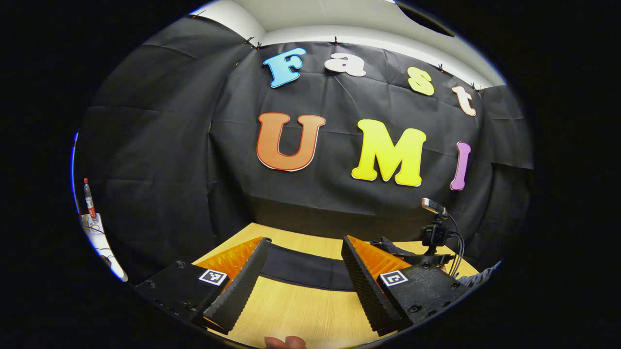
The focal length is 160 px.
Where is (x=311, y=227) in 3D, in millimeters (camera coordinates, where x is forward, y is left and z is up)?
(666, -5, -258)

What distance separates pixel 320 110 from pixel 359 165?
0.314m

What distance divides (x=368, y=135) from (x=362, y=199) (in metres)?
0.298

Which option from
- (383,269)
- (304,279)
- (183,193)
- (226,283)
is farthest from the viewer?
(183,193)

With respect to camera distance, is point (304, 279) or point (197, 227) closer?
point (304, 279)

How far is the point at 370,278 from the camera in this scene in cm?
6.7

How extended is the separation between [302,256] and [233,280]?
0.475 m

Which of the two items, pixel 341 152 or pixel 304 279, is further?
pixel 341 152

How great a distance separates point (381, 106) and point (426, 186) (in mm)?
460

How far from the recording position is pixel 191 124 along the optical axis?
19.86 inches

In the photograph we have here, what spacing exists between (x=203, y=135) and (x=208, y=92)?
25.7 cm

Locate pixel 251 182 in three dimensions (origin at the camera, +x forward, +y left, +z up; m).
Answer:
(0.655, 0.262, -0.029)

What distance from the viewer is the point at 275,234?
64.0cm

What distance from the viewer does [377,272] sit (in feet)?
0.241

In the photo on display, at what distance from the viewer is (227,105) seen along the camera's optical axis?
1.982ft

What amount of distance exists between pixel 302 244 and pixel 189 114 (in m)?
0.816

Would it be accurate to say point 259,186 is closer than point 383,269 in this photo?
No

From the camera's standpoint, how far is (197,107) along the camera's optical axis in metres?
0.505

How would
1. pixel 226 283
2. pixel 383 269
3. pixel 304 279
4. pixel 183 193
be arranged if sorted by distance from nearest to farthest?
pixel 226 283 < pixel 383 269 < pixel 304 279 < pixel 183 193

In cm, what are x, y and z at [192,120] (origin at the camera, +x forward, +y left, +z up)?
(50.3, 52.8, 29.0)

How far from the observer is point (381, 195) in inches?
23.07

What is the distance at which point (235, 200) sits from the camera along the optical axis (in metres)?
0.691

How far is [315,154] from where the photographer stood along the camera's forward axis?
0.618 metres
